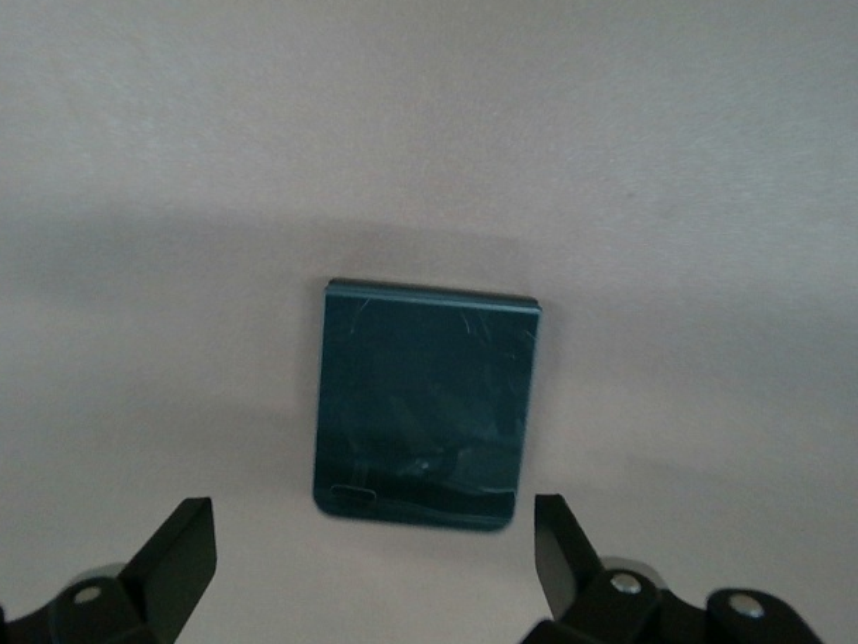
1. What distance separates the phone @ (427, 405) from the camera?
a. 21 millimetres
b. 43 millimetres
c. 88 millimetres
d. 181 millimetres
d
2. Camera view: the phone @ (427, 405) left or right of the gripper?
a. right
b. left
a
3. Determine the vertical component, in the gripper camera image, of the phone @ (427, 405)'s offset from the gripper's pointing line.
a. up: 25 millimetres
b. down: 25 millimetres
a
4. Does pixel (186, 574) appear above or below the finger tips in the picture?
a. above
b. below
b
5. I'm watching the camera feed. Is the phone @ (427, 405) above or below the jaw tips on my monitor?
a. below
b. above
b
